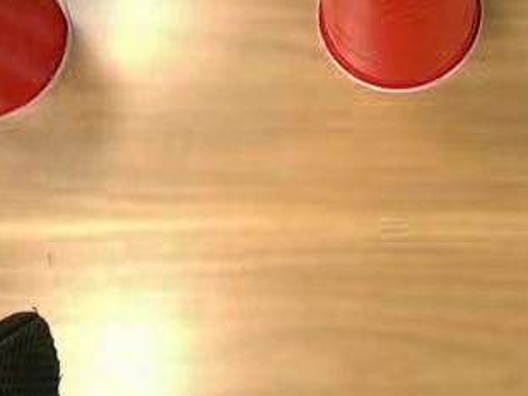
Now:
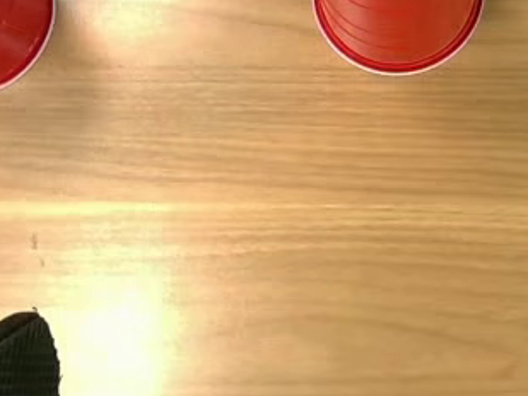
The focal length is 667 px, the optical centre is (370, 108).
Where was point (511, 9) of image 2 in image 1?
[511, 26]
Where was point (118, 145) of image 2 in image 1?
[131, 165]
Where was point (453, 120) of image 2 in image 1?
[455, 134]
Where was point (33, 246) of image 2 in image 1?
[49, 265]
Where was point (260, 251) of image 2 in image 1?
[270, 266]
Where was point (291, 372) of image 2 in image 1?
[302, 384]
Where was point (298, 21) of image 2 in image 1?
[303, 41]
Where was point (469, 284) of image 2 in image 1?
[474, 294]
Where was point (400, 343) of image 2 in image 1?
[408, 354]
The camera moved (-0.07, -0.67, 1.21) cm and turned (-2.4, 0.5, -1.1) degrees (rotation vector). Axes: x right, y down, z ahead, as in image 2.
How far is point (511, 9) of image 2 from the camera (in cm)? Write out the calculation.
Same point in image 1: (511, 26)
Lens distortion: small
With the camera's turn undone = (511, 26) rotated by (2.4, -0.5, 1.1) degrees = (508, 0)
Parallax in y = 0 - 9 = -9 px, too small to triangulate
Depth by eye ~ 36.9 cm
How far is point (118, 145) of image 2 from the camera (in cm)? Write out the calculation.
Same point in image 1: (131, 165)
Lens distortion: small
With the camera's turn undone = (131, 165) rotated by (2.4, -0.5, 1.1) degrees = (124, 132)
Parallax in y = 132 - 145 = -13 px
Pixels from centre = 132 - 108 = 24 px
Depth = (focal length * move down - pixels from centre * move ahead) / parallax = (667 * (-0.67) - 24 * 1.21) / (-13) = (-446.89 - 29.04) / (-13) = -475.93 / (-13) = 36.6 cm
